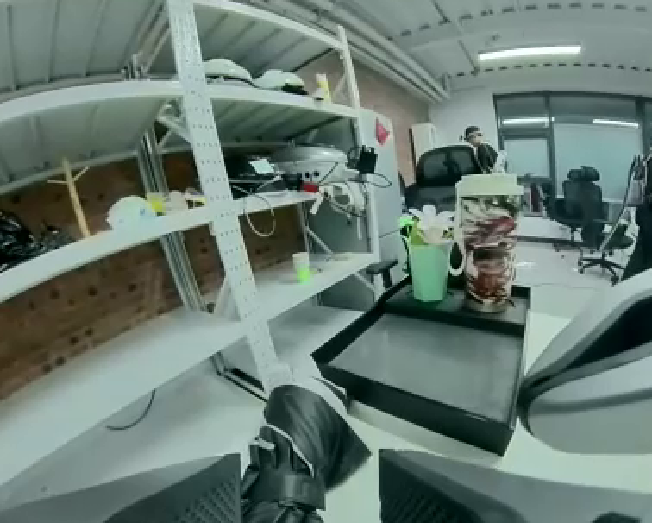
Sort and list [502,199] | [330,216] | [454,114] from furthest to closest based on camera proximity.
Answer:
[454,114] → [330,216] → [502,199]

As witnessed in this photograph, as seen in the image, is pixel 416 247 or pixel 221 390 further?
pixel 221 390

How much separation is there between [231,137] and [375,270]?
1.09 metres

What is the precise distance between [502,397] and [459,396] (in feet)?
0.14

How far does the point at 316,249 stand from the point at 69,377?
165.4 centimetres

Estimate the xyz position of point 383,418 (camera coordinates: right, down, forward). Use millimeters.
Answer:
(59, 148, 218)

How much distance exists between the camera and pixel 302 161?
1.31 metres

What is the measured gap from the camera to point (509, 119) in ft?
13.12

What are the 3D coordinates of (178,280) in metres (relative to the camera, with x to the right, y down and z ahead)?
(-0.747, 0.071, 1.214)

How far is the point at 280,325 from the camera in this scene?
1751 millimetres

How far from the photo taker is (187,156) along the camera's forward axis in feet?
4.35

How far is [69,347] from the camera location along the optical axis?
82.9cm

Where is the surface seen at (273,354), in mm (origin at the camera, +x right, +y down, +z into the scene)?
(-213, 372, 989)

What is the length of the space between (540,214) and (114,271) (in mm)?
5654

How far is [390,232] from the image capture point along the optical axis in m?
1.83

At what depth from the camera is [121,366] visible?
0.72 m

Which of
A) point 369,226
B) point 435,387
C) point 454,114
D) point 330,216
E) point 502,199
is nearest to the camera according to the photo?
point 435,387

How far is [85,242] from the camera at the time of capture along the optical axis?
0.52 m

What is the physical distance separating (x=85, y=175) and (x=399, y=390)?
1.46 metres

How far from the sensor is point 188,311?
3.772 feet

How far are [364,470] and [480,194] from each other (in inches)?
13.23

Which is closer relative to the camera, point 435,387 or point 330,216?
point 435,387

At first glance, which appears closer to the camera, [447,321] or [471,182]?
[471,182]
